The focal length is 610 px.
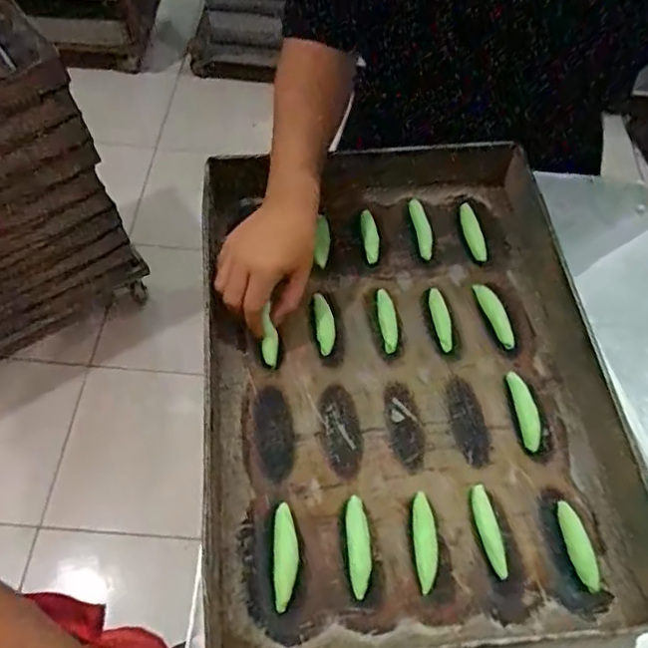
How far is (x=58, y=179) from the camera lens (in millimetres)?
1126

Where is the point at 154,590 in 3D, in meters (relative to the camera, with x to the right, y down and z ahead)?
(-0.370, 0.580, 1.325)

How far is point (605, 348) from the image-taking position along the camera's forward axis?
0.63m

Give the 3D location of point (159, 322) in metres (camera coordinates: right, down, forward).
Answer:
(-0.405, -0.004, 1.496)

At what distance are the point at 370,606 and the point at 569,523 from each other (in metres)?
0.19

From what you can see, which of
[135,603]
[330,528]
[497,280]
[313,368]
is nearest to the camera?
[330,528]

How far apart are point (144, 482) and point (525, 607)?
3.580 feet

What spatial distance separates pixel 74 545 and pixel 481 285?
3.527ft

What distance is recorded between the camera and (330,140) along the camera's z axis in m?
0.65

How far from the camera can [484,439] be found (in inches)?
22.79

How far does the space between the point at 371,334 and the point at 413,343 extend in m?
0.04

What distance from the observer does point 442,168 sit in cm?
71.2

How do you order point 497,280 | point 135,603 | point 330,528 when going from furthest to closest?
point 135,603 > point 497,280 > point 330,528

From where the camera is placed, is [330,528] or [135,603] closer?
[330,528]

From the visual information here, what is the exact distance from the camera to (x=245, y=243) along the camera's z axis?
1.897ft

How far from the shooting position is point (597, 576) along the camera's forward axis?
508mm

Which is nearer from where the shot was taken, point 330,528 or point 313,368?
point 330,528

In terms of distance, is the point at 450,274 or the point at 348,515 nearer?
the point at 348,515

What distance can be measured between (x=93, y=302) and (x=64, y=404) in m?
0.25

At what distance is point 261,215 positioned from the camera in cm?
59.4

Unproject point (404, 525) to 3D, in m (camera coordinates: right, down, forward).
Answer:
(0.070, 0.176, 0.530)

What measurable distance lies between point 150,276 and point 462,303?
1032 millimetres

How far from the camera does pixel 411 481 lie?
0.55m
